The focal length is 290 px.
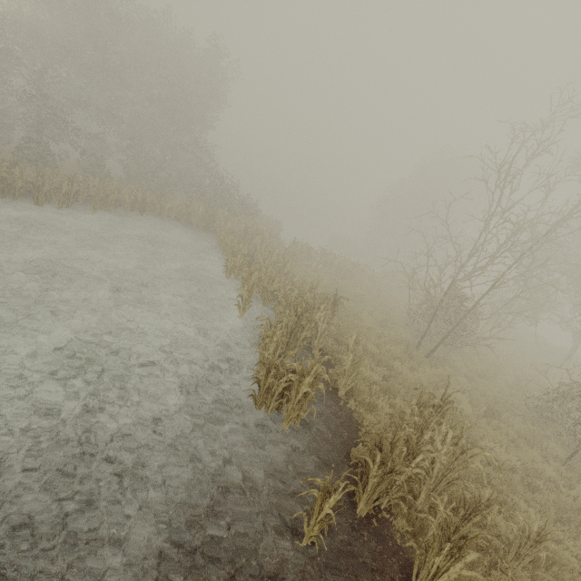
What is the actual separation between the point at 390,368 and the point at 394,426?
4171 millimetres

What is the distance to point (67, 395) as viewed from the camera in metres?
5.45

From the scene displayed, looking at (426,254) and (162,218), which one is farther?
(162,218)

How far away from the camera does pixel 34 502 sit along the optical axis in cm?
379

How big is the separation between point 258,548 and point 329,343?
6189mm

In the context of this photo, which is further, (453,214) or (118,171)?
(453,214)

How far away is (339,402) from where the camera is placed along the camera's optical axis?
790 centimetres

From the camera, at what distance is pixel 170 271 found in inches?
507

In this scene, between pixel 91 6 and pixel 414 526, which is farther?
pixel 91 6

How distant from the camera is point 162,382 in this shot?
21.5ft

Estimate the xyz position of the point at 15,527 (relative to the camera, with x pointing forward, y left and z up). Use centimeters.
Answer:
(350, 331, -286)

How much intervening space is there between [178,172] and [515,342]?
34.7 meters

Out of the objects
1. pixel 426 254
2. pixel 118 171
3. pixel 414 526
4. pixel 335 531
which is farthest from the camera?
pixel 118 171

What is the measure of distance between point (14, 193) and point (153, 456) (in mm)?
16365

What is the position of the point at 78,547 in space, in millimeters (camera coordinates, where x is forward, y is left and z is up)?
(3510, 2561, -3109)

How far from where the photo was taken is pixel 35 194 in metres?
14.8

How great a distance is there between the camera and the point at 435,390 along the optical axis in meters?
10.0

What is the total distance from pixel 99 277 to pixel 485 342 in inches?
881

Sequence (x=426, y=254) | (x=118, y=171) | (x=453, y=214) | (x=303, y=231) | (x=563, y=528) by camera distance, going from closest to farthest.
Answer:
1. (x=563, y=528)
2. (x=426, y=254)
3. (x=118, y=171)
4. (x=453, y=214)
5. (x=303, y=231)

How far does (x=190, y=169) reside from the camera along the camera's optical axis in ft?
102

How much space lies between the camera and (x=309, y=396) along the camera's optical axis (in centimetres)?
625

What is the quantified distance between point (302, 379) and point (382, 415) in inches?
116
